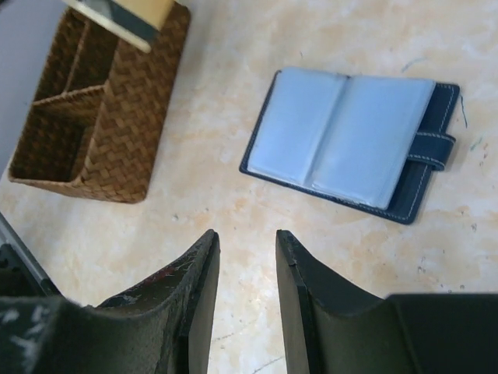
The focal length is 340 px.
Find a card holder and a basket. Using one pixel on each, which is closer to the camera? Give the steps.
Card holder: at (355, 143), depth ≈ 24.9 cm
Basket: at (91, 100), depth ≈ 39.6 cm
Compare the depths: 24.9 < 39.6
Closer to the camera: card holder
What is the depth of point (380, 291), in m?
0.226
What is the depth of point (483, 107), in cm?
21.9
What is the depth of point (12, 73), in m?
0.648
